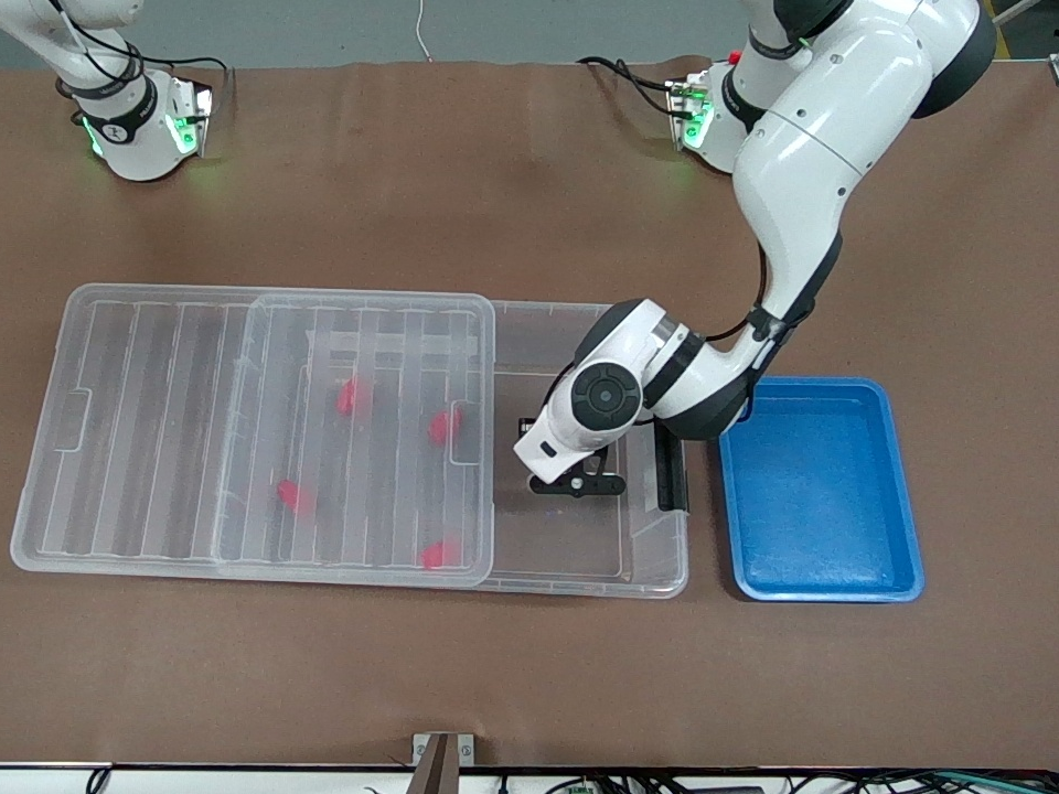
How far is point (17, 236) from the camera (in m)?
1.268
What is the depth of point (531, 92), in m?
1.350
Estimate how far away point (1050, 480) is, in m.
1.079
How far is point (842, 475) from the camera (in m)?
1.089
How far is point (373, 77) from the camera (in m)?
1.369
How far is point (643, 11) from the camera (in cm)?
251.7
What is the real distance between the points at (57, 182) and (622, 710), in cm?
127.5
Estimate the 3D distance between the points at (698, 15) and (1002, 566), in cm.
213.3
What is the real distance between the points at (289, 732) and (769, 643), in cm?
67.0
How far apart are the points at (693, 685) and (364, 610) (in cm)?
46.4
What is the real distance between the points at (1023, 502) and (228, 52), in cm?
248.3
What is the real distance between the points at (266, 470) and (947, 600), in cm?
95.8
